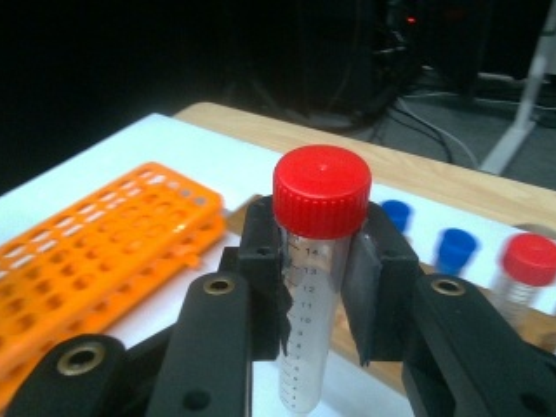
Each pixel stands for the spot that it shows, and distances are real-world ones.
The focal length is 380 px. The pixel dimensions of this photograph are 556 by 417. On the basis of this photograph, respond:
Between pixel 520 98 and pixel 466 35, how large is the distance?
1.632 ft

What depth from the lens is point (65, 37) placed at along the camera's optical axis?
1.014m

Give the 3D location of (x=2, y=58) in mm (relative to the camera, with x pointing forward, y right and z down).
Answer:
(875, -649, -355)

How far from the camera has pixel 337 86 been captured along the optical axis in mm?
1572

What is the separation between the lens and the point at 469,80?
1.492 metres

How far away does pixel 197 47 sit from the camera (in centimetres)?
155.0

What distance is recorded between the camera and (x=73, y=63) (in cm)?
105.4

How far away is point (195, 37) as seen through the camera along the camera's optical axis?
1525 millimetres

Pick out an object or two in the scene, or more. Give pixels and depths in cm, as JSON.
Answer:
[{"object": "tube", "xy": [322, 197], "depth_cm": 6.5}]

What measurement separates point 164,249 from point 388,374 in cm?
19.1

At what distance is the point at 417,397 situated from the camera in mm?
70

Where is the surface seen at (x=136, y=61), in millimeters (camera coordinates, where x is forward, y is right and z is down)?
(1273, -482, -500)

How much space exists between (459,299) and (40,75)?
117.3cm

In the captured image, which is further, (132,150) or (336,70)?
(336,70)

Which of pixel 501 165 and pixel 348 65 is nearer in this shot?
pixel 501 165

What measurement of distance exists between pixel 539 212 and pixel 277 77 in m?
1.380

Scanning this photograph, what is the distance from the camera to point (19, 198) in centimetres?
47.2

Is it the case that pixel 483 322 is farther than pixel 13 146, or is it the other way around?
pixel 13 146
